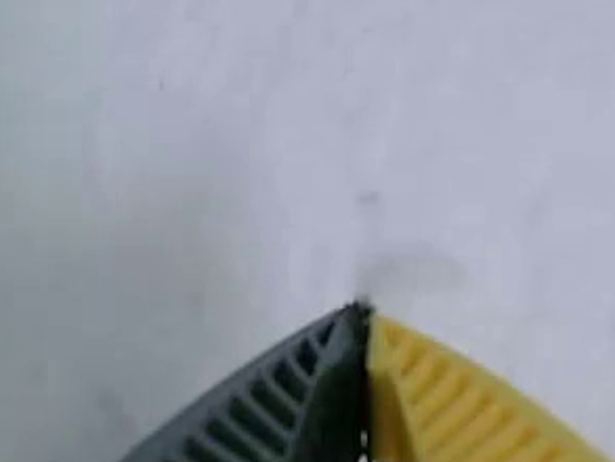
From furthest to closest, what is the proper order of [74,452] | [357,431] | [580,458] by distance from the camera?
1. [74,452]
2. [357,431]
3. [580,458]

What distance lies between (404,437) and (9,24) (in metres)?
0.13

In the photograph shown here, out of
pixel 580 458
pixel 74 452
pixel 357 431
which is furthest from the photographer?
pixel 74 452

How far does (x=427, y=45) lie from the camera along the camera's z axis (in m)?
0.19

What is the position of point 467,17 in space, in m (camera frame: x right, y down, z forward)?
(0.033, -0.044, 0.193)

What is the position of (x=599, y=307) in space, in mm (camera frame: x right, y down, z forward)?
(54, 14, 174)

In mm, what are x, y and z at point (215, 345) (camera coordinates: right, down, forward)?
(-16, 20, 177)

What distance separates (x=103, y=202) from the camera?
18.6 centimetres

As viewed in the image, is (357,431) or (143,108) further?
(143,108)

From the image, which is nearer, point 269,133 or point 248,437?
point 248,437

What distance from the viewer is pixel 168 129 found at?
18.9 cm

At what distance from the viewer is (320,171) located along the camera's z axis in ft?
0.61

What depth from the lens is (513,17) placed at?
0.631 feet

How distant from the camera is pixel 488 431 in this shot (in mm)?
107

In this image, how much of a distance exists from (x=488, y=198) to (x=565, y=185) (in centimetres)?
1.6

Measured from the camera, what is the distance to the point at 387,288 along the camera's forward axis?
178 mm

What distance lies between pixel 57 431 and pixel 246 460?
81 millimetres

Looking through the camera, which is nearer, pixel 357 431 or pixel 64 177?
pixel 357 431

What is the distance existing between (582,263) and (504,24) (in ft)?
0.17

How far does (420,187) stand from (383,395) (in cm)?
6.9

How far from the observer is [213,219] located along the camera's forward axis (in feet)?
0.60

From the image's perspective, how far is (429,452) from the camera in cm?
10.6
